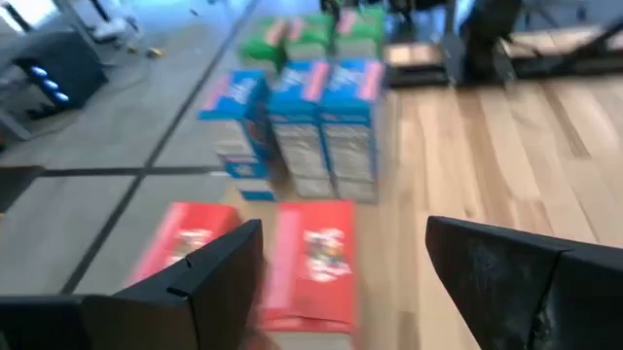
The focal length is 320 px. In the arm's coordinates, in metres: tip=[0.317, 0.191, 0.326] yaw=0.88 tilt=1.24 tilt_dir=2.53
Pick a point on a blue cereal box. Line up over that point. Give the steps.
Blue cereal box: at (232, 113)
Going straight down, the gripper lands at: (363, 305)
Offset right in the picture ≈ -0.088 m
Offset up in the picture ≈ 0.167 m
Picture right, in the arm's axes = (cos(yaw), sin(yaw)) = (cos(0.88), sin(0.88)) = (0.637, 0.771)
Picture up, in the arm's axes = (-sin(yaw), cos(yaw)) = (-0.771, 0.637)
Move = offset right × picture right + offset up × picture up = -0.088 × (0.637, 0.771) + 0.167 × (-0.771, 0.637) = (-0.185, 0.039) m
Target = tip + move = (0.317, 0.191) + (-0.185, 0.039) = (0.132, 0.230) m
Length of the move = √((-0.185)² + 0.039²) = 0.189 m
Already lined up (within 0.02 m)? 0.189 ≥ 0.02, so no
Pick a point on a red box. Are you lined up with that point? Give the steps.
Red box: at (198, 222)
Going straight down, the gripper lands at: (363, 305)
Offset right in the picture ≈ -0.089 m
Offset up in the picture ≈ 0.054 m
Picture right, in the arm's axes = (cos(yaw), sin(yaw)) = (cos(0.88), sin(0.88)) = (0.637, 0.771)
Picture up, in the arm's axes = (-sin(yaw), cos(yaw)) = (-0.771, 0.637)
Move = offset right × picture right + offset up × picture up = -0.089 × (0.637, 0.771) + 0.054 × (-0.771, 0.637) = (-0.098, -0.034) m
Target = tip + move = (0.317, 0.191) + (-0.098, -0.034) = (0.219, 0.157) m
Length of the move = √((-0.098)² + (-0.034)²) = 0.104 m
Lined up (within 0.02 m)? 0.104 ≥ 0.02, so no
